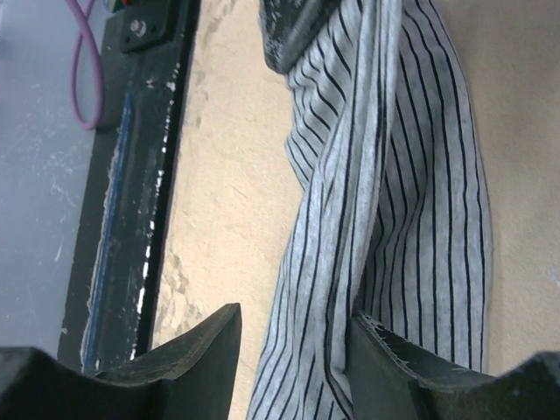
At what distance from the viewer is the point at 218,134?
265 mm

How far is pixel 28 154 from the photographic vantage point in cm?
46.4

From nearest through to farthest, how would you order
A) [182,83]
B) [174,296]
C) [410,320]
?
[410,320] < [174,296] < [182,83]

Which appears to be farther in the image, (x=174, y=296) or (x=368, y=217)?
(x=174, y=296)

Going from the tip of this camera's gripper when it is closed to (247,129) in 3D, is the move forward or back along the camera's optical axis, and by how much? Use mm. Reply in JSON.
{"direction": "forward", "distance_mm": 102}

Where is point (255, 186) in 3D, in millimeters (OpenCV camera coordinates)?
(-15, -14, 235)

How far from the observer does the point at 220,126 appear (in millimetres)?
265

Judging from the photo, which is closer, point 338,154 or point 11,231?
point 338,154

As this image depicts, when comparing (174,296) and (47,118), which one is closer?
(174,296)

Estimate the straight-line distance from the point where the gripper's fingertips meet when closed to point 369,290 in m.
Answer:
0.041

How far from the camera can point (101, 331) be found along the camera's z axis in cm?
31.3

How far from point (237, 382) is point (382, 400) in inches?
6.51

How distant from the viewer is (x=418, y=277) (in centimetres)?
15.4

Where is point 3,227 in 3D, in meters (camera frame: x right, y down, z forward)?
(-0.345, 0.022, 0.481)

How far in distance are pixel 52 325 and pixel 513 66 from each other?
410mm

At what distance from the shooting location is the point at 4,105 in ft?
1.812

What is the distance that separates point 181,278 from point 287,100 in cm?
14.1

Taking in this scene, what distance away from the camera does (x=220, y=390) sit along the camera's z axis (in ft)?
0.327

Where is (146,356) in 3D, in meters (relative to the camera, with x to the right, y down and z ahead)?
(-0.030, 0.034, 0.087)

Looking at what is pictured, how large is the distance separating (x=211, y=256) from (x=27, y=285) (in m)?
0.280

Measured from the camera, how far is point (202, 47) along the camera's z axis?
292 millimetres

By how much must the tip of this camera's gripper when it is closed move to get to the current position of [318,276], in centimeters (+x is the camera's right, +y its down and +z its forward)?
(1.1, -1.3, -0.5)

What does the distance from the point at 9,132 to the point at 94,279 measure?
32.6 cm

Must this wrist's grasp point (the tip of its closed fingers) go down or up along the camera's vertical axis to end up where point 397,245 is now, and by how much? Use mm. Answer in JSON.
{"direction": "up", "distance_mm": 23}

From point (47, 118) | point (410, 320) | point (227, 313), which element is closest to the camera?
point (227, 313)

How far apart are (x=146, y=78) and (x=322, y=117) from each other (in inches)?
9.44

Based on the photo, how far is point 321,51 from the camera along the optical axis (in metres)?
0.132
